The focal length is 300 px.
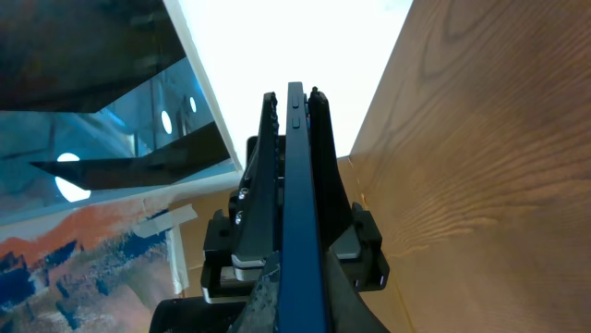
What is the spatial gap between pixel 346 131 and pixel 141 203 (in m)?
0.70

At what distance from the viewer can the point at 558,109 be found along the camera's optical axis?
0.29 metres

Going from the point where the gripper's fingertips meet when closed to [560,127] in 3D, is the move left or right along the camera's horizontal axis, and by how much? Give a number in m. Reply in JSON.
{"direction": "right", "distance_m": 0.266}

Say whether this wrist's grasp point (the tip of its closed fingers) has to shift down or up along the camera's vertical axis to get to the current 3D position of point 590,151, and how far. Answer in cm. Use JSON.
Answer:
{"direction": "up", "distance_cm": 4.8}

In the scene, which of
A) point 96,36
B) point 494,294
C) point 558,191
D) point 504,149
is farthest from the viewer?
point 96,36

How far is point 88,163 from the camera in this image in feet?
2.83

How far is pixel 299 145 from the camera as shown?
11.6 centimetres

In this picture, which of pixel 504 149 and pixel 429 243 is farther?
pixel 429 243

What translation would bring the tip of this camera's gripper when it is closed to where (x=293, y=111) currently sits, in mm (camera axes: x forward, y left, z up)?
(44, 0, 60)

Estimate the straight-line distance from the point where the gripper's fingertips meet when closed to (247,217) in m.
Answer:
0.04

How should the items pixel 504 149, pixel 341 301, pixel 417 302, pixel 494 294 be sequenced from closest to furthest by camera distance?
pixel 341 301
pixel 504 149
pixel 494 294
pixel 417 302

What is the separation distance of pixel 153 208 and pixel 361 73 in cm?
78.2

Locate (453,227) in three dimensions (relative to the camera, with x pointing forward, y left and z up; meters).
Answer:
(0.510, -0.276, -0.106)

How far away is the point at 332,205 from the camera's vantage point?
0.13 metres

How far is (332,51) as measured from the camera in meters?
0.53

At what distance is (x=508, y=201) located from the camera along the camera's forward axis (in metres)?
0.38

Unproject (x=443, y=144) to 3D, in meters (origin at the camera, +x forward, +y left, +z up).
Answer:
(0.487, -0.246, 0.033)

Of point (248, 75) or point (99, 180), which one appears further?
point (99, 180)

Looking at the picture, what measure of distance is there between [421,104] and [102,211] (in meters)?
0.98

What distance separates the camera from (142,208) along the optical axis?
3.228ft

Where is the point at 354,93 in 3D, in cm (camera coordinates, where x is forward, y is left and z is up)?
(67.0, -13.7, 15.9)

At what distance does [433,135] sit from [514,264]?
22.3 centimetres

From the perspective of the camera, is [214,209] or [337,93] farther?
[214,209]

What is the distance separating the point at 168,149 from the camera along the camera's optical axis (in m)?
0.88

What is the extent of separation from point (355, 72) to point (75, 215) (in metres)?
0.95

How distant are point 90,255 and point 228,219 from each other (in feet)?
3.07

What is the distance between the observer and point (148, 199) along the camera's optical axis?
100.2 cm
